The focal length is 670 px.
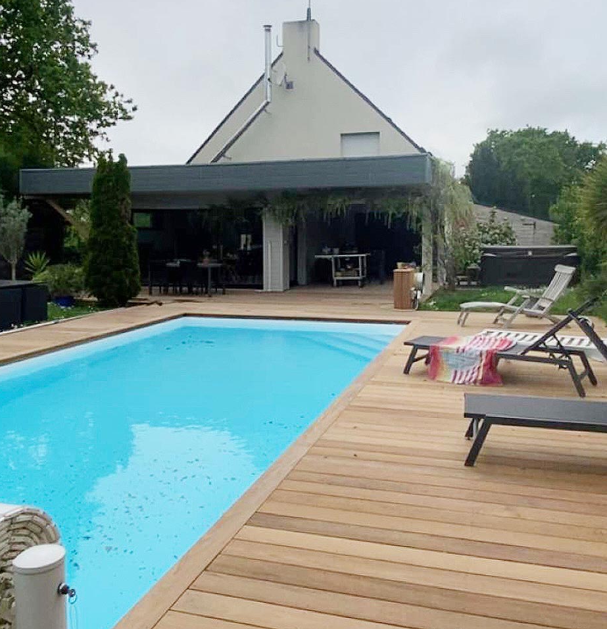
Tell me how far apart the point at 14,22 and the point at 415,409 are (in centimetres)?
2127

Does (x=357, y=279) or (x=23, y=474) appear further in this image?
(x=357, y=279)

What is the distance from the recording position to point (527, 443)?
4.17 metres

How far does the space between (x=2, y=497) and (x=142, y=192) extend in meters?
11.2

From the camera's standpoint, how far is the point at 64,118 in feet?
74.6

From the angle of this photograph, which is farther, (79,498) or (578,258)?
(578,258)

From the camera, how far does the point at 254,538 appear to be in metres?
2.84

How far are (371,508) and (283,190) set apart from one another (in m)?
11.8

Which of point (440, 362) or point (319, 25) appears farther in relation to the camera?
point (319, 25)

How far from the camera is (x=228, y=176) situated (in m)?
14.0

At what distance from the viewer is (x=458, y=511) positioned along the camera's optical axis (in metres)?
3.12

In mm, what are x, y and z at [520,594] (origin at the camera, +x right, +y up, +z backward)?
(766, -987, -2378)

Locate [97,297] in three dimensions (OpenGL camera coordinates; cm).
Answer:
(-387, 33, -1251)

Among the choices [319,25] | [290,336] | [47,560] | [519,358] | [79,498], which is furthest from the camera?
[319,25]

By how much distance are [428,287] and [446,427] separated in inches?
382

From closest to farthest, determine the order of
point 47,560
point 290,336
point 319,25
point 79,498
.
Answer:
point 47,560
point 79,498
point 290,336
point 319,25

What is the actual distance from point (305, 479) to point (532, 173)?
4302 centimetres

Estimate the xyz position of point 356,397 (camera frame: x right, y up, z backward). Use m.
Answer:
(0.43, -0.67, -5.41)

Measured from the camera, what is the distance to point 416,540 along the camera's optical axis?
282cm

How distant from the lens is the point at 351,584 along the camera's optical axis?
2451 mm

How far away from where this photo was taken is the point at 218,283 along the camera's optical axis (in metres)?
15.5

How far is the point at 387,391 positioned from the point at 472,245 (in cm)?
1138

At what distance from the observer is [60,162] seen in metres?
23.3
